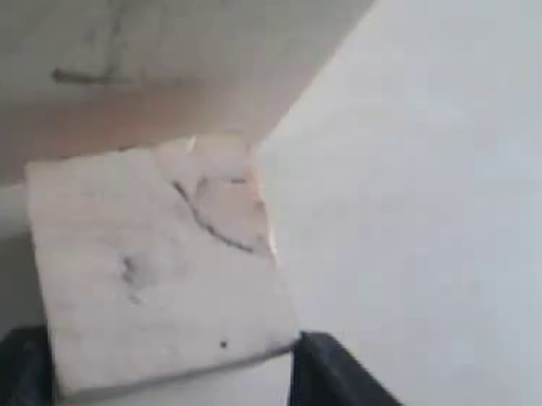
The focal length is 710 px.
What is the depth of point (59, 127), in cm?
13.2
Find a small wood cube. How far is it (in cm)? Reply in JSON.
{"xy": [159, 272], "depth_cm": 10.8}
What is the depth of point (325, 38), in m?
0.118
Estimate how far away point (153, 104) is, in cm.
13.0
